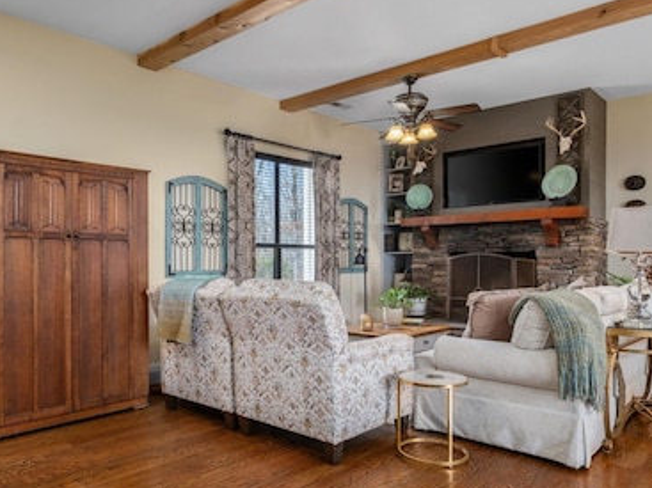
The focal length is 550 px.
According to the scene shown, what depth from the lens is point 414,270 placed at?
755cm

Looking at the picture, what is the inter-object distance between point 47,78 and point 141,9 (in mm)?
974

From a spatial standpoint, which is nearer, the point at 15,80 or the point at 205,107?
the point at 15,80

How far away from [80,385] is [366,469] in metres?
2.07

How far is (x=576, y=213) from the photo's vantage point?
240 inches

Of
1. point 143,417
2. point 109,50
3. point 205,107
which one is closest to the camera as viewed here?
point 143,417

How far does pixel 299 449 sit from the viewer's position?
10.8ft

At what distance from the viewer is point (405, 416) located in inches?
148

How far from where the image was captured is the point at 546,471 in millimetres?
3073

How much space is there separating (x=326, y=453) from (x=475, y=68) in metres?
3.98

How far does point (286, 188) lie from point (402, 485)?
13.8 feet

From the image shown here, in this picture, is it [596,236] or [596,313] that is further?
[596,236]

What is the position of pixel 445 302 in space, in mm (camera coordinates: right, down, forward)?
(1499, 764, 7265)

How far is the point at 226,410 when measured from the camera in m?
3.60

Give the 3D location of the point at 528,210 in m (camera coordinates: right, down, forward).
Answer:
(2.23, -0.37, 6.44)

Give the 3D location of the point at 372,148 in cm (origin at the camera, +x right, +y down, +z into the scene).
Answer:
(61, -133, 777)

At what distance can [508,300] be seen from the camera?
11.9ft

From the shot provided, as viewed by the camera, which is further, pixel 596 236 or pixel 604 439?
pixel 596 236

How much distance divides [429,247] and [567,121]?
2181 millimetres

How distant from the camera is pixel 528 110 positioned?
6.61 metres

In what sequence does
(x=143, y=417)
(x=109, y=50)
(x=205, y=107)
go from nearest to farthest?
(x=143, y=417) → (x=109, y=50) → (x=205, y=107)

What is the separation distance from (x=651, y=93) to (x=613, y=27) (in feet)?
7.18

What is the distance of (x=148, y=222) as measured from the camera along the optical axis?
4427 millimetres
